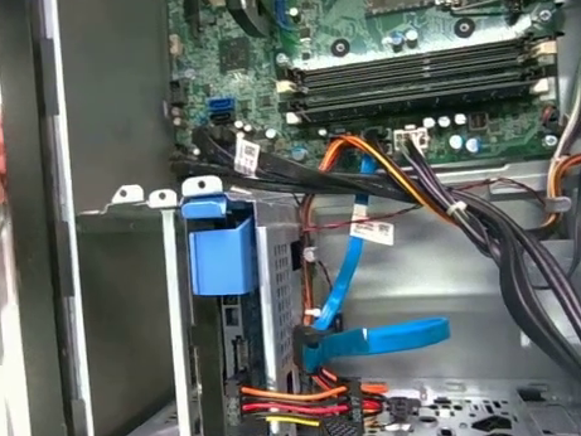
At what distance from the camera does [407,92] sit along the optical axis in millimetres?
313

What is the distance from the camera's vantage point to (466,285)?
1.085 ft

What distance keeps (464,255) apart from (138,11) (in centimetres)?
25.9

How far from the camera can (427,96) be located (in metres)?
0.300

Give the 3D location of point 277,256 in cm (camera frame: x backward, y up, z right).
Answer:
(-23.0, -1.8, -0.6)

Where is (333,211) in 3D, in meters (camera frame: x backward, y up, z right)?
(-0.349, 0.004, 0.029)

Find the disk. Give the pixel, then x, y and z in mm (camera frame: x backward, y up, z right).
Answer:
(247, 294), at (-207, -32, -18)

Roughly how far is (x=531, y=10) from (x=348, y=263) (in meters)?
0.185

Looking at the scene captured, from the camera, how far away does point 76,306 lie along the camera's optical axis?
0.671ft

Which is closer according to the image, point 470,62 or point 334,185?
point 334,185

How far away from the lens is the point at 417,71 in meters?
0.313

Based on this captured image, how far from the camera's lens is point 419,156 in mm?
277

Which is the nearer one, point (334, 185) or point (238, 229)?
point (238, 229)

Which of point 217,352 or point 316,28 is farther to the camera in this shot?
point 316,28

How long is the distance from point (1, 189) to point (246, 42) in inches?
9.28

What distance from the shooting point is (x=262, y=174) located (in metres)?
0.276

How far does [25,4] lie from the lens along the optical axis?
7.99 inches

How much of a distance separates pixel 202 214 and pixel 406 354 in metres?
0.204

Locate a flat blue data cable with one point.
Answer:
[381, 340]
